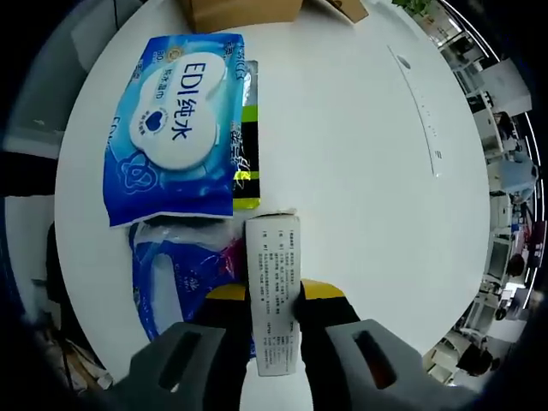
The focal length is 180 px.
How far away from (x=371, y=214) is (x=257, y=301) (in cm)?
14.7

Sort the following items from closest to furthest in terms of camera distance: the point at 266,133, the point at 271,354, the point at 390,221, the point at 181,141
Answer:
1. the point at 271,354
2. the point at 181,141
3. the point at 266,133
4. the point at 390,221

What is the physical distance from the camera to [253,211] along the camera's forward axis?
0.15 meters

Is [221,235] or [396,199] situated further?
[396,199]

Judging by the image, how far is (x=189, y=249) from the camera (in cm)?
9.6

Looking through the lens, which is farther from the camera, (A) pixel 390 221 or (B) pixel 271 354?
(A) pixel 390 221

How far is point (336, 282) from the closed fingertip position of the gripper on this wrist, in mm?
67

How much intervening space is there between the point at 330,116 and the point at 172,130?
0.498 ft

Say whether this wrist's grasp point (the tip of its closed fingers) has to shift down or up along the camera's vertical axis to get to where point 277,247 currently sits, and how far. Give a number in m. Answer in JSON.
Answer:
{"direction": "up", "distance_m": 0.032}

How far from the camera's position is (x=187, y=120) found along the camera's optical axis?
0.347 feet

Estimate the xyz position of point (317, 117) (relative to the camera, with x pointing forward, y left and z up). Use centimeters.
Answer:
(16.6, -4.3, 8.7)

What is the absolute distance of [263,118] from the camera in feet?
0.51

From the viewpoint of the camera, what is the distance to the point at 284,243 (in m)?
0.09

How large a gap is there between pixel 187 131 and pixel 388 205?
0.21 metres

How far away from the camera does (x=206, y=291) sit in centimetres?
9.6

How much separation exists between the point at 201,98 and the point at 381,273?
9.76 inches

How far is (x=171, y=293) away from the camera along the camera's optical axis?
86 mm

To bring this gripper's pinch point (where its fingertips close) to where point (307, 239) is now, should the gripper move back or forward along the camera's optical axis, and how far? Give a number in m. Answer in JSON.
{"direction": "forward", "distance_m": 0.031}

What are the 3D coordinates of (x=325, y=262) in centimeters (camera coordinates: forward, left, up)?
(16.1, -4.9, -5.7)

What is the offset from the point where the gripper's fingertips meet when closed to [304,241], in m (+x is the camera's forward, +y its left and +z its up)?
(0.030, -0.015, 0.020)

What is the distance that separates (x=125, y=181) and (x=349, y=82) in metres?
0.26

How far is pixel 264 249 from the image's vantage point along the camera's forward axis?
3.56 inches

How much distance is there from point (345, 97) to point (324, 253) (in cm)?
17.7

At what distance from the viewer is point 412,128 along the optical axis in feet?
0.64

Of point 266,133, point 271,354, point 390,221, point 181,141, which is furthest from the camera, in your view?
point 390,221

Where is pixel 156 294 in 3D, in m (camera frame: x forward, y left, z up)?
(0.083, 0.073, -0.056)

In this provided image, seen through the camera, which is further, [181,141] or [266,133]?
[266,133]
